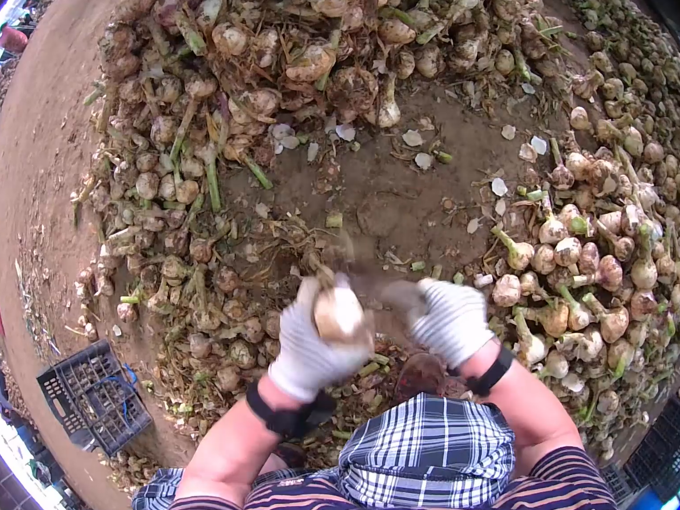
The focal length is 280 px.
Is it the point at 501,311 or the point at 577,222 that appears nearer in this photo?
the point at 577,222

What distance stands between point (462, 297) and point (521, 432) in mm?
189

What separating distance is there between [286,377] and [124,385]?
27.58 inches

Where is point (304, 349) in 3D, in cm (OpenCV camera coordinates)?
(-3.3, 8.8, 24.6)

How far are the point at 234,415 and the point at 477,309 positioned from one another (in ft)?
1.00

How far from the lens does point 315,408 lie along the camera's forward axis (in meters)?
0.28

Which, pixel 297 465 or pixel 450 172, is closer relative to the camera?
pixel 450 172

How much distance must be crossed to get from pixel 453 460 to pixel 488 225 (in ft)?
1.20

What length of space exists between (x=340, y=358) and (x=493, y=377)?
0.19 metres

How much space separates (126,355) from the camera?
0.56 metres

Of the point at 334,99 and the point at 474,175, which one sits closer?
the point at 334,99

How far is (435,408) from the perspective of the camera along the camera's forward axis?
193 mm

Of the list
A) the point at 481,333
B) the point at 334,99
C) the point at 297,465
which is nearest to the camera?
the point at 481,333

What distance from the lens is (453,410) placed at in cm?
19.2

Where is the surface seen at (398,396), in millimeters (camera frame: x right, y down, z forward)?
(103, 247, 428)

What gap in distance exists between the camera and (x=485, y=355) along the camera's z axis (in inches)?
10.88

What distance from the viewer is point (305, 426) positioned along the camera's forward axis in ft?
0.92

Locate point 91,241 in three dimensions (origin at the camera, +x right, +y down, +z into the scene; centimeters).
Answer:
(-71.3, -4.6, 54.4)

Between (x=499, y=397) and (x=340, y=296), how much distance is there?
22.1 cm

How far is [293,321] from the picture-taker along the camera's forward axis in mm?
249

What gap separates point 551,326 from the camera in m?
0.34

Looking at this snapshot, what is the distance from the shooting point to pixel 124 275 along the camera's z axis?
553 millimetres

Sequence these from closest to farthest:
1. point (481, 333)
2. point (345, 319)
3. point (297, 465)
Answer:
1. point (345, 319)
2. point (481, 333)
3. point (297, 465)
